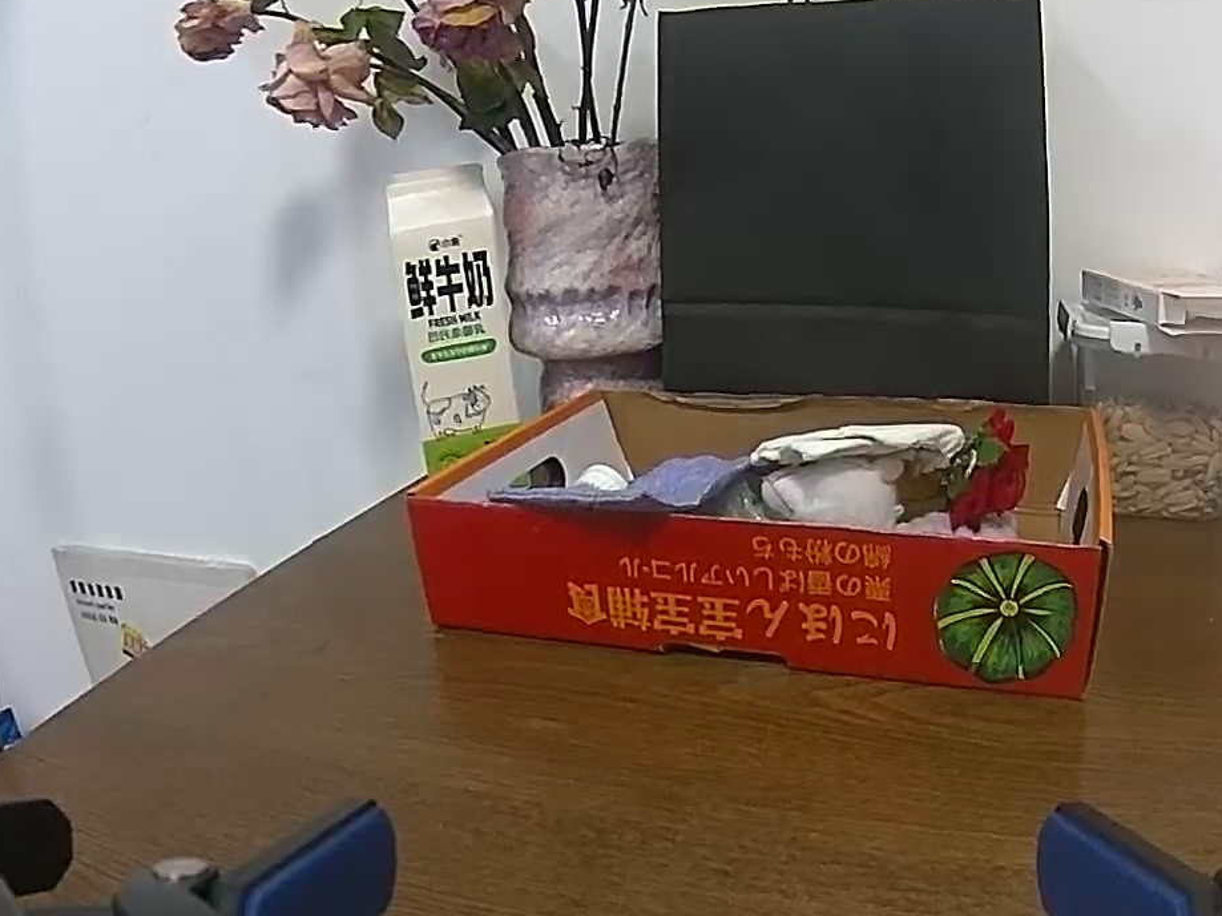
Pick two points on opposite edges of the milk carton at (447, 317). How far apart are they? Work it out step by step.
True size: about 6.9 cm
Edges: (405, 324), (507, 309)
Size in pixels = sqrt((507 - 405)^2 + (324 - 309)^2) = 103 px
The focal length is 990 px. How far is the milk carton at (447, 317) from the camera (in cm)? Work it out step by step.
Depth = focal length * true size / size in pixels = 990 * 6.9 / 103 = 66.3 cm
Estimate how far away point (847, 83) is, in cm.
53.3
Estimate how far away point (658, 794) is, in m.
0.350
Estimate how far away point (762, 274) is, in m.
0.598
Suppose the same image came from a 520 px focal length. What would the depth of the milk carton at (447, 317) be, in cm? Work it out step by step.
Depth = focal length * true size / size in pixels = 520 * 6.9 / 103 = 34.8 cm
